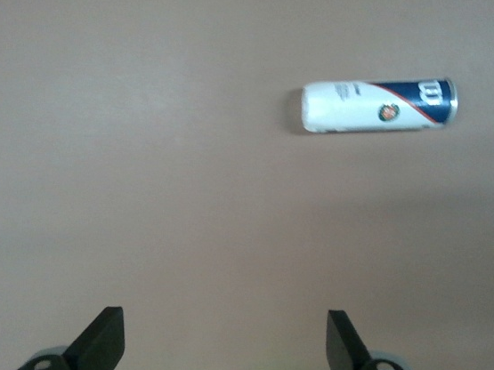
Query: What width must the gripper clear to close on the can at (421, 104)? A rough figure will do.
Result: ~7 cm
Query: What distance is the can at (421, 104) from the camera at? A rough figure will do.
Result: ~49 cm
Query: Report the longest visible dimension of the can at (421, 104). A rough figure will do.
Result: ~22 cm
